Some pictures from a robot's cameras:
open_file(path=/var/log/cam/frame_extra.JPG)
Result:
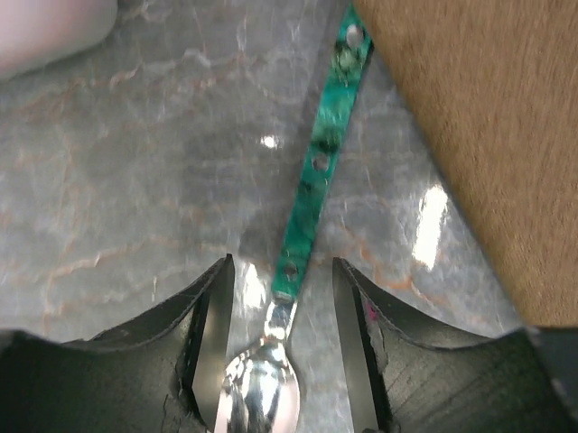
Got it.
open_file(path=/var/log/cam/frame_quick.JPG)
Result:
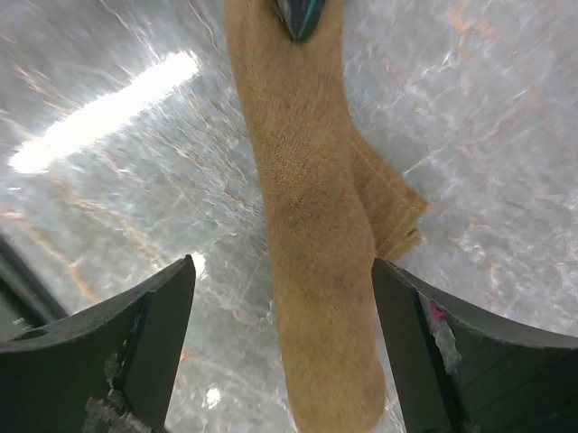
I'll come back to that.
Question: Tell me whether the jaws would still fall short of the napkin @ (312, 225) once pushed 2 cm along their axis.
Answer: yes

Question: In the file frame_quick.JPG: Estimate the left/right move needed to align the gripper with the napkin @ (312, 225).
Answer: right: 1.5 cm

